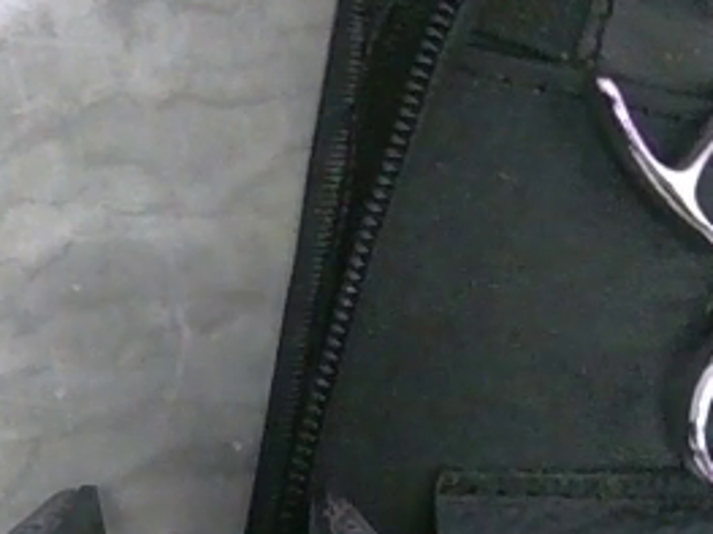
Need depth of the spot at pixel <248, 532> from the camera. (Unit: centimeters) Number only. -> 15.7
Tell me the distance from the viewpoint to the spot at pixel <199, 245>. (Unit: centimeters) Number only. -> 14.9
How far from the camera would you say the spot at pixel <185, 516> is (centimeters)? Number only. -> 15.4
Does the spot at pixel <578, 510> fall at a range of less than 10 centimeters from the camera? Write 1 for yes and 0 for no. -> 0
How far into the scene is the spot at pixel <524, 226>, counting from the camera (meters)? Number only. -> 0.163
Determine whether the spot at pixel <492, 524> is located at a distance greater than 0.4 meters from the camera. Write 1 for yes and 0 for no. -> 0
